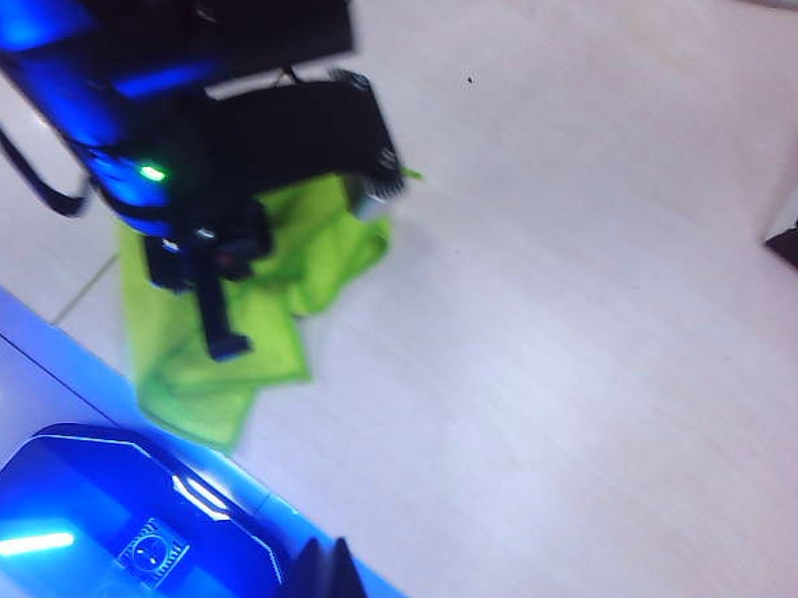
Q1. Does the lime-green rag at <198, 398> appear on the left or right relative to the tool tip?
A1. left

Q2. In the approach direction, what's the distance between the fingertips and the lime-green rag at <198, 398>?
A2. 20.7 centimetres

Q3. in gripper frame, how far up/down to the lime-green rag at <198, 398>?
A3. 14.4 centimetres down

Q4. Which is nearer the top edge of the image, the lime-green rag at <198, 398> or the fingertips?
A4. the lime-green rag at <198, 398>

